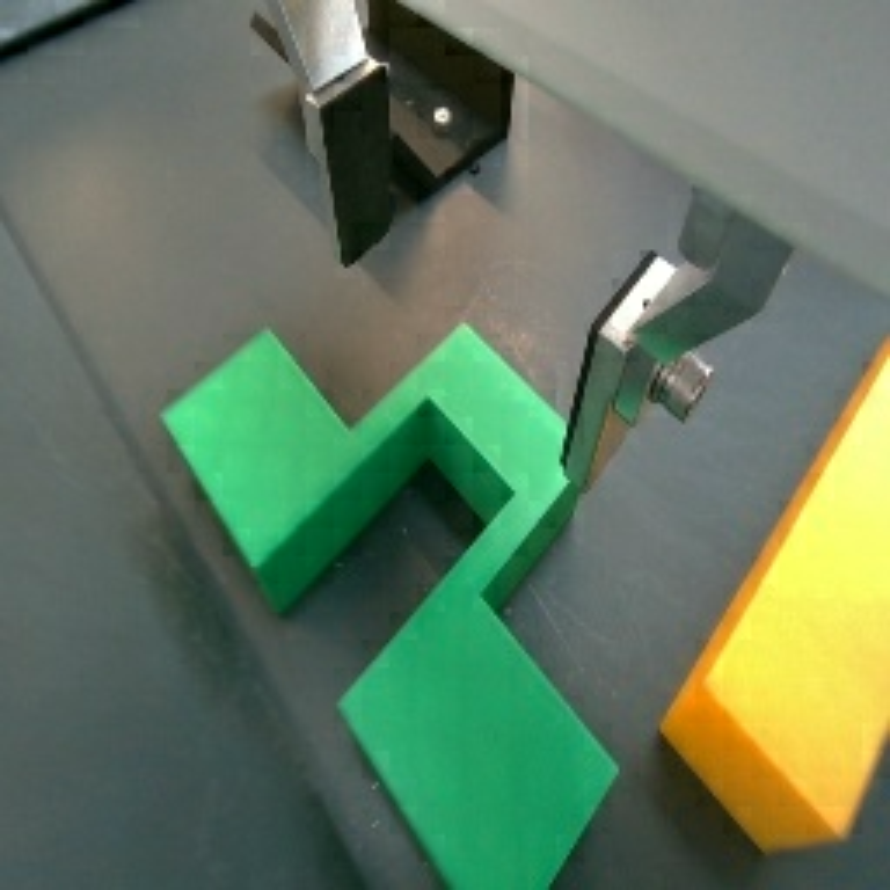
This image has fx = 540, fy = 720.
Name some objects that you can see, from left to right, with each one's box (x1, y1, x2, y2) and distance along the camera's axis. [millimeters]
- green plastic block: [163, 327, 615, 890], 138 mm
- black metal bracket: [250, 0, 515, 198], 309 mm
- yellow block: [661, 341, 890, 852], 137 mm

